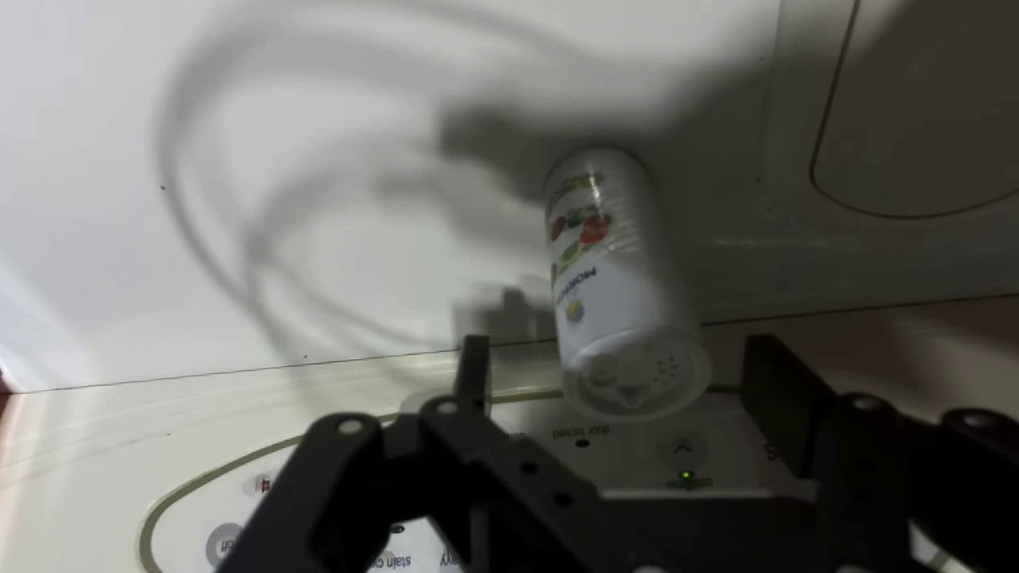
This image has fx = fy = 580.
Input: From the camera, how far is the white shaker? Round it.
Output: about 0.16 meters
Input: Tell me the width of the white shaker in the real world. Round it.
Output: about 0.04 meters
